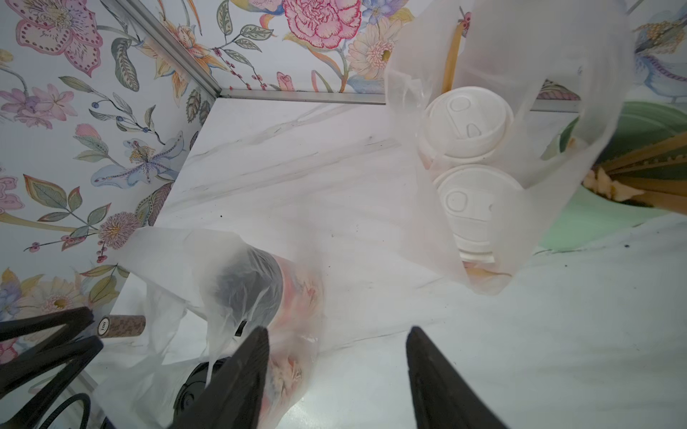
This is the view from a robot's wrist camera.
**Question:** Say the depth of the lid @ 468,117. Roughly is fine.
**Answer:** 24cm

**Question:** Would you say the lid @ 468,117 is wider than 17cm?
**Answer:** no

